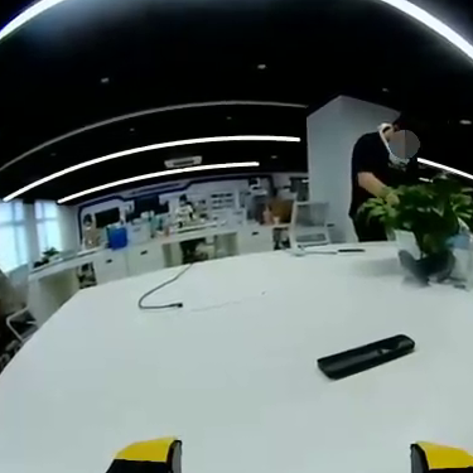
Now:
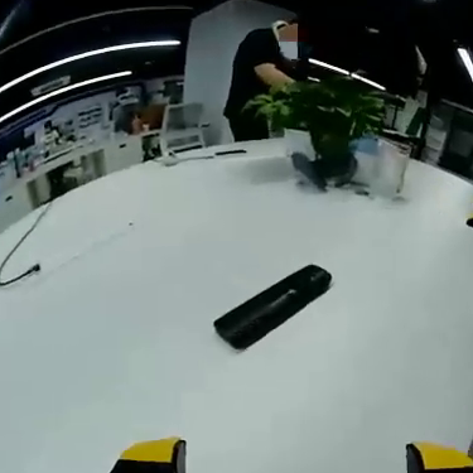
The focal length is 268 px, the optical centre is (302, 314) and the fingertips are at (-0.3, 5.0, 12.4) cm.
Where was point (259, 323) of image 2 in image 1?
[352, 366]
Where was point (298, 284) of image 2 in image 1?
[388, 346]
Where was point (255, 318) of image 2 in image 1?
[350, 362]
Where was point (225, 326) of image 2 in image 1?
[325, 363]
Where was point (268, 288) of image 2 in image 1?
[364, 345]
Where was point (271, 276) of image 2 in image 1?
[368, 339]
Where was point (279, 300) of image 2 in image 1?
[371, 354]
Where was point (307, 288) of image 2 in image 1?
[394, 349]
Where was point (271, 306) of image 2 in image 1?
[364, 356]
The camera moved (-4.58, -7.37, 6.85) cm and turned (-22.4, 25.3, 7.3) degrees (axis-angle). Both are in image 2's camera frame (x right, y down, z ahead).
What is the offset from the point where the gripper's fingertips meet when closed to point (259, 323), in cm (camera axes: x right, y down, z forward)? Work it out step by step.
Match in image 1: (352, 366)
Lens distortion: small
Corrected for the turn = (352, 366) rotated by (22.4, -25.3, -7.3) degrees = (230, 259)
Parallax in y = 259 - 323 = -64 px
Pixels from centre = 259 - 314 = -55 px
Depth = (focal length * move down - pixels from centre * move ahead) / parallax = (268 * (-7.37) - (-55) * 6.85) / (-64) = (-1975.16 - (-376.75)) / (-64) = -1598.41 / (-64) = 25.0 cm
Right of the camera = (x - centre x) * depth / focal length = (259 - 302) * 25.0 / 268 = -4.0 cm
Down from the camera = (y - centre y) * depth / focal length = (323 - 314) * 25.0 / 268 = 0.8 cm
Offset = (right, down, depth) - fingertips = (-4.0, 0.8, 25.0) - (-0.3, 5.0, 12.4) = (-3.7, -4.2, 12.6) cm
Is that point where the fingertips would close? no
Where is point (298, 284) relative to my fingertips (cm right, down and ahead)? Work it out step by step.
Match in image 1: (388, 346)
Lens distortion: small
Corrected for the turn = (388, 346) rotated by (22.4, -25.3, -7.3) degrees = (263, 235)
Parallax in y = 235 - 284 = -49 px
Pixels from centre = 235 - 314 = -79 px
Depth = (focal length * move down - pixels from centre * move ahead) / parallax = (268 * (-7.37) - (-79) * 6.85) / (-49) = (-1975.16 - (-541.15)) / (-49) = -1434.01 / (-49) = 29.3 cm
Right of the camera = (x - centre x) * depth / focal length = (298 - 302) * 29.3 / 268 = -0.4 cm
Down from the camera = (y - centre y) * depth / focal length = (284 - 314) * 29.3 / 268 = -3.3 cm
Offset = (right, down, depth) - fingertips = (-0.4, -3.3, 29.3) - (-0.3, 5.0, 12.4) = (-0.1, -8.3, 16.9) cm
Is that point where the fingertips would close? no
